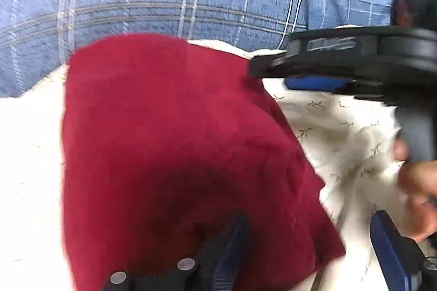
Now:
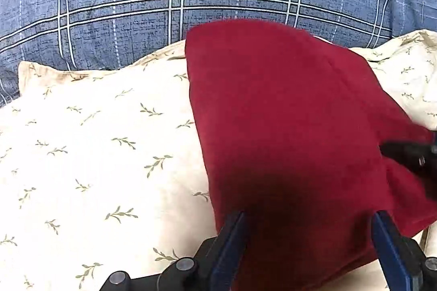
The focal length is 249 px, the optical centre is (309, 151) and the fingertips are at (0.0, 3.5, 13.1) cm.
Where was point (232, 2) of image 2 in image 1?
[122, 13]
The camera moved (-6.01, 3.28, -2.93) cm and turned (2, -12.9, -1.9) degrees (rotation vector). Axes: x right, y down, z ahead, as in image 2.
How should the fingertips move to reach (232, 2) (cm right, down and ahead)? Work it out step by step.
In image 1: (122, 13)
Lens distortion: too large to triangulate
Depth ≈ 25.5 cm
Right of the camera ≈ -9.4 cm
Down from the camera ≈ -18.3 cm
Offset = (right, down, depth) − fingertips = (-9.4, -18.3, 25.5) − (0.0, 3.5, 13.1) = (-9.4, -21.8, 12.4) cm
Would closing now pinch that exact spot? no
